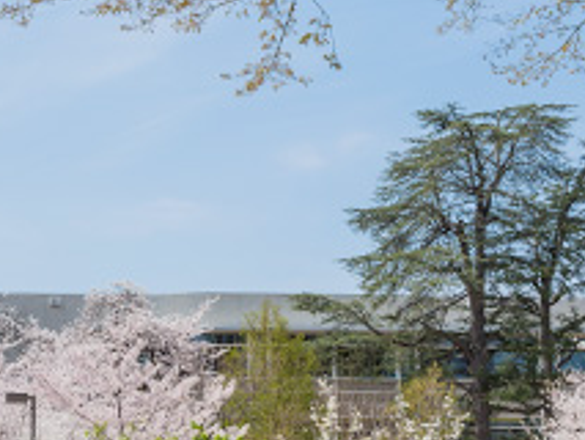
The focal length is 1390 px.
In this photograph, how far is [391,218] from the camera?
45.6m

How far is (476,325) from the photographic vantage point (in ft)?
146

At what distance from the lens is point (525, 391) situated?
43965mm

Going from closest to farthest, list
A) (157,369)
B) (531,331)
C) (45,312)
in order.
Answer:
(157,369) < (531,331) < (45,312)

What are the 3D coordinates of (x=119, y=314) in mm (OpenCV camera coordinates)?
(-5486, 3005, 43742)

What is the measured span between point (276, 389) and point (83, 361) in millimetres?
11207

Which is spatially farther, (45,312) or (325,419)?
(45,312)

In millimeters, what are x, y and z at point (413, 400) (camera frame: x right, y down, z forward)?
(3792, 5659, 43616)

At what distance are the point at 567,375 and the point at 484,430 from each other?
3095 millimetres

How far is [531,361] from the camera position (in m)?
45.3

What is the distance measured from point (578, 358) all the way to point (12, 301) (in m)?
25.2

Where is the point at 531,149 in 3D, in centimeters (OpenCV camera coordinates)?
(780, -228, 4557)

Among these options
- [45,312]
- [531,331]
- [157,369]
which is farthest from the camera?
[45,312]

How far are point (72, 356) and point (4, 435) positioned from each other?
255 cm

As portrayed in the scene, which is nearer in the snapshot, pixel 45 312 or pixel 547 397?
pixel 547 397

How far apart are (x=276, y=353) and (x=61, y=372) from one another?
12.7 meters

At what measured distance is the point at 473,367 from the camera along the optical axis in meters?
44.4

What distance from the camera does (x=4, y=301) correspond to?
57.1 metres

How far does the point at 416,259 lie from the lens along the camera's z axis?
4370cm

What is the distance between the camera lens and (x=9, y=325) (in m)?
43.6

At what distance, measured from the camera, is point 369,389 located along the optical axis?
173 feet

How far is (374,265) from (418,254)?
1.75 metres

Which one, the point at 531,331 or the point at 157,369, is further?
the point at 531,331
